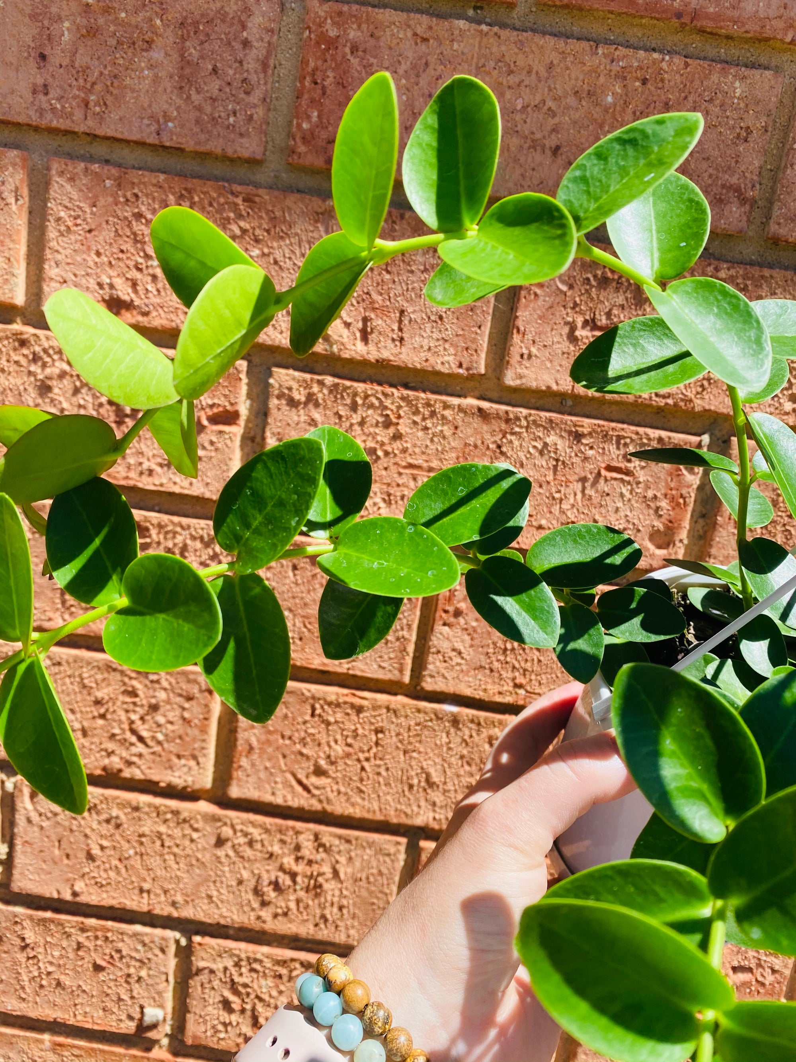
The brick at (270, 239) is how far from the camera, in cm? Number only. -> 52.4
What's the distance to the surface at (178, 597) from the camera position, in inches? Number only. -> 9.9
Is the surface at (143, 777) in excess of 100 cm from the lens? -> no
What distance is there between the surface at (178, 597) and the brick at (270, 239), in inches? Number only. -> 12.6
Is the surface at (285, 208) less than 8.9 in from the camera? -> no
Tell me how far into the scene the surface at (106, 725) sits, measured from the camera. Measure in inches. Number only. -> 23.2
